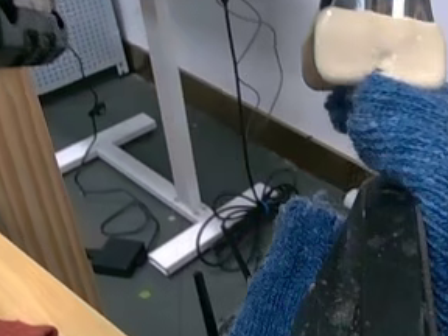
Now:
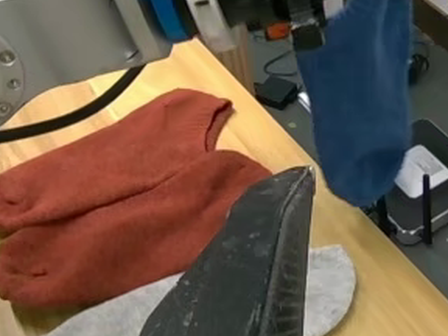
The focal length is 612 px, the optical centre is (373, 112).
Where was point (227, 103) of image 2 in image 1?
[50, 333]
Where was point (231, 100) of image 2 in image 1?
[53, 322]
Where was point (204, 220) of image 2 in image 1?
out of view
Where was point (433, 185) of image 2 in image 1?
out of view
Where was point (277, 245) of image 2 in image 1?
on the gripper
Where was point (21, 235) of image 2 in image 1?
out of view
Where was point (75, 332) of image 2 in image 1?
out of view
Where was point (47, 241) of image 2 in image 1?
out of view
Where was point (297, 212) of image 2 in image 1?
on the gripper
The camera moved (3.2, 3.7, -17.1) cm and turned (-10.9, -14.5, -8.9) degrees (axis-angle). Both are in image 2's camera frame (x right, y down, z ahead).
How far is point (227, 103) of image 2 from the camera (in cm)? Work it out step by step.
Match in image 1: (50, 333)
Lens distortion: too large to triangulate
Estimated depth ≈ 52.9 cm
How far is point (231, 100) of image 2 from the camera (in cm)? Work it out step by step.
Match in image 1: (53, 322)
Lens distortion: too large to triangulate
Estimated depth ≈ 53.0 cm
